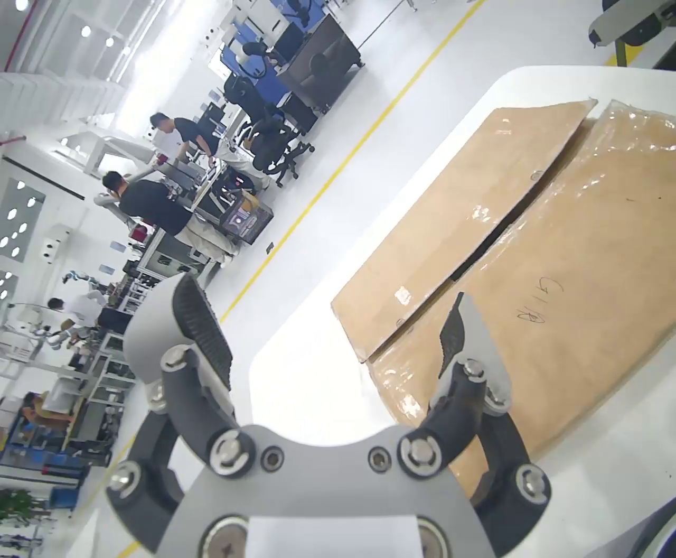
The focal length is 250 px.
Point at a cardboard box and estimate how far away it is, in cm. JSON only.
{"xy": [508, 156], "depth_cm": 24.8}
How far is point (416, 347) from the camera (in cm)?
23.2
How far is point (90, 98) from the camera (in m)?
4.642
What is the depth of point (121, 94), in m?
4.745
